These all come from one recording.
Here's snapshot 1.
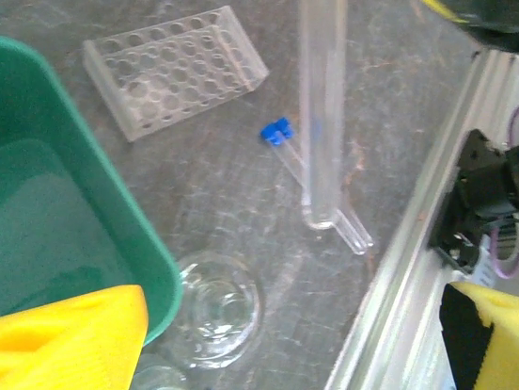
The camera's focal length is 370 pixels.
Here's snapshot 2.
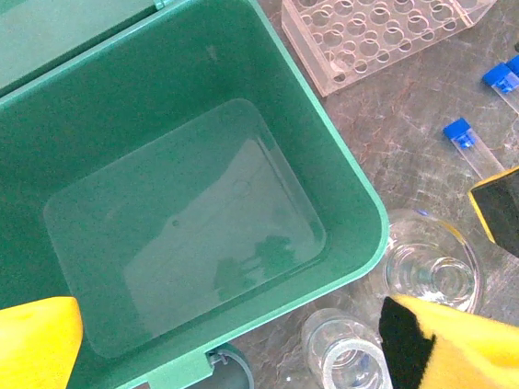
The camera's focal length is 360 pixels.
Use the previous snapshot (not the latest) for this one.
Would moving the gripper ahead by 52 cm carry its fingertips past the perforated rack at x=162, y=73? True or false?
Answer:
true
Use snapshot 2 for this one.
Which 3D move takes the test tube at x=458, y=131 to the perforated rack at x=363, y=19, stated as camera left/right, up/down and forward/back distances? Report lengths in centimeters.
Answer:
left by 6.4, up by 8.9, forward by 1.6
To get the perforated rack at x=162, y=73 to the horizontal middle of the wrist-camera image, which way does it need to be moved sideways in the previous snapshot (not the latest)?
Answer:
right
